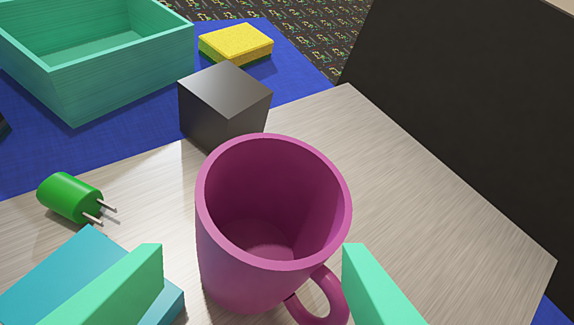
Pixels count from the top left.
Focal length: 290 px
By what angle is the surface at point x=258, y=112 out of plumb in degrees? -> 0
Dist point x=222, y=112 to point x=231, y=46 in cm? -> 16.5
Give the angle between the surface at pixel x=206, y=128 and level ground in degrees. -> 90
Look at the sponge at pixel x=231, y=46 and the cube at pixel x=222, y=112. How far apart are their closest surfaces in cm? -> 5.9
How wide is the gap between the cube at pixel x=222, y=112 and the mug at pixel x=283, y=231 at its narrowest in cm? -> 5.4
